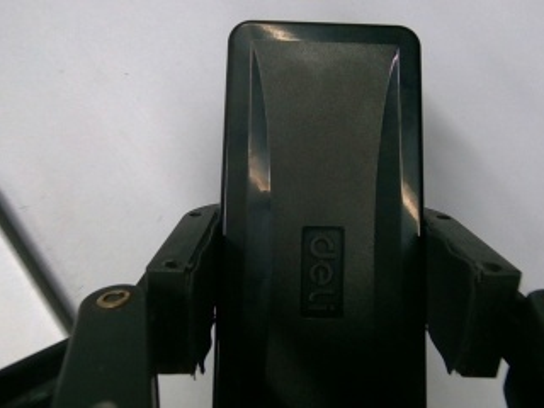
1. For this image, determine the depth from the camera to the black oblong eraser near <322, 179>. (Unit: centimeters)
8.0
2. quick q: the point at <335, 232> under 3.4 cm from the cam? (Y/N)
N
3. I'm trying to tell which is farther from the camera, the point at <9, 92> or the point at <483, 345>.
point at <9, 92>
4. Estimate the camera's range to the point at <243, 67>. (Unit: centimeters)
8.5
